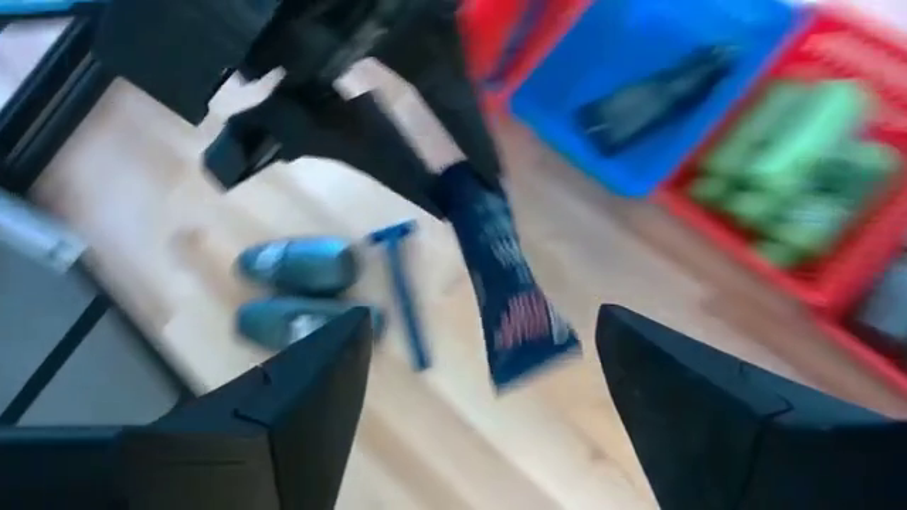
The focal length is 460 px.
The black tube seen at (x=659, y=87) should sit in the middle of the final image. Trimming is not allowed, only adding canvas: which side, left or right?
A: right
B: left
A

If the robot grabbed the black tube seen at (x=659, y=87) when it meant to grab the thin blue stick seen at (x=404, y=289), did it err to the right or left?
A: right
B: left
A

